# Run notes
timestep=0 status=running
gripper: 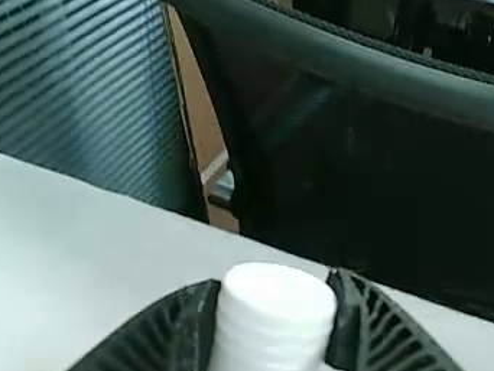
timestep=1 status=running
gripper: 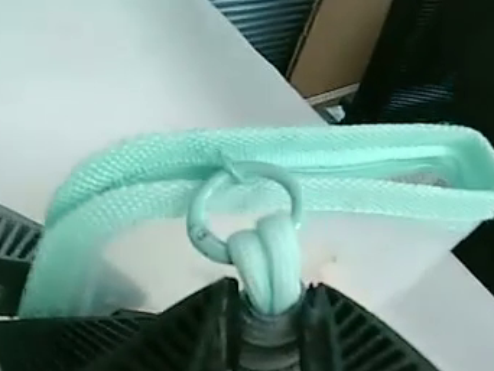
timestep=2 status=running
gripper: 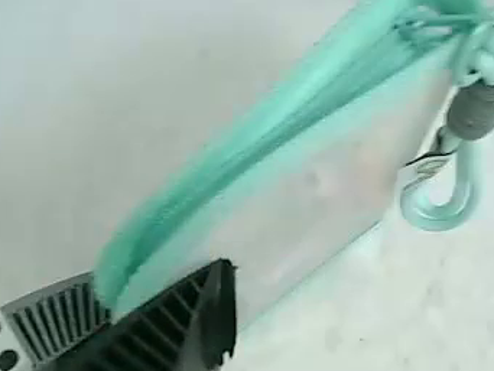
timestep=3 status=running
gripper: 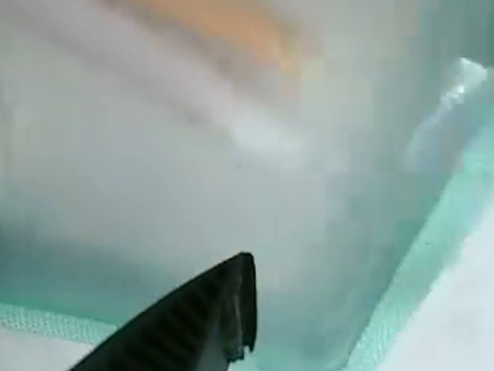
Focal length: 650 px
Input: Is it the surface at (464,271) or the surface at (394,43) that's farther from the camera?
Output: The more distant is the surface at (464,271).
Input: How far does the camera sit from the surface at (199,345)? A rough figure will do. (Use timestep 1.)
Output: I'd say 107 mm.
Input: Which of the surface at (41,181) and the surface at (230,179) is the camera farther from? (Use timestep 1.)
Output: The surface at (41,181).
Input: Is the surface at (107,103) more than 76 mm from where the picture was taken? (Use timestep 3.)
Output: Yes
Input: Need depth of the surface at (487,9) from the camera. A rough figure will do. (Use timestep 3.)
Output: Depth: 125 mm.
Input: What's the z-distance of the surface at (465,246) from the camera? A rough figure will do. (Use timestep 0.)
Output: Close to 506 mm.
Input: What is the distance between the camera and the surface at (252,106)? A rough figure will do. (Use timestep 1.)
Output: Estimated at 494 mm.
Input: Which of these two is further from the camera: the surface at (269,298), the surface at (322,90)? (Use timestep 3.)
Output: Farther: the surface at (269,298)
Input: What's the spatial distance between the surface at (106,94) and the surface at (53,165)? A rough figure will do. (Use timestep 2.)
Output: Close to 56 mm.
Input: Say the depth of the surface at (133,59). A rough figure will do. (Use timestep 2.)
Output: 433 mm from the camera.
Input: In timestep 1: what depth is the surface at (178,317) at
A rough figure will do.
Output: It's roughly 116 mm from the lens.
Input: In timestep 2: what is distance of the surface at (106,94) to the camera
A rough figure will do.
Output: The depth is 428 mm.
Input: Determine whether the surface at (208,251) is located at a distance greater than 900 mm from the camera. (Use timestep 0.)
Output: No
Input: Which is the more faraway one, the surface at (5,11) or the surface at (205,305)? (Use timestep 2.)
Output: That's the surface at (5,11).
